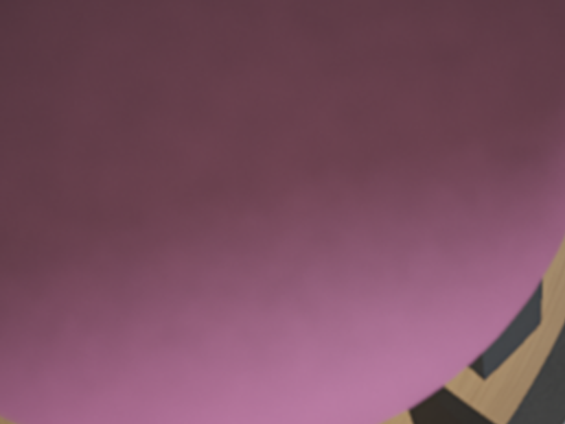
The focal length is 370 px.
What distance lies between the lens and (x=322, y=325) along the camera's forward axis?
0.01m

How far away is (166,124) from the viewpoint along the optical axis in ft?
0.02

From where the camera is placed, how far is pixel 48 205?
0.7 centimetres

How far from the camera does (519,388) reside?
0.41 meters

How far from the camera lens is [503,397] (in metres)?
0.40

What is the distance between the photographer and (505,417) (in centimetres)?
43.2

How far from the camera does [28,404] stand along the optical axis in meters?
0.008

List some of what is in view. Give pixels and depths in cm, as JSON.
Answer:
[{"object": "bottle", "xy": [196, 146], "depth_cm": 0.8}]

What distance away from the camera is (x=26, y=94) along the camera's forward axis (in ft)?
0.02

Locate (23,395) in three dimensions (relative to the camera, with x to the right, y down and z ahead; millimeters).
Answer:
(-7, 5, 7)

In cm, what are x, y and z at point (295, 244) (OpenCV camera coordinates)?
(0.0, 0.1, 0.9)
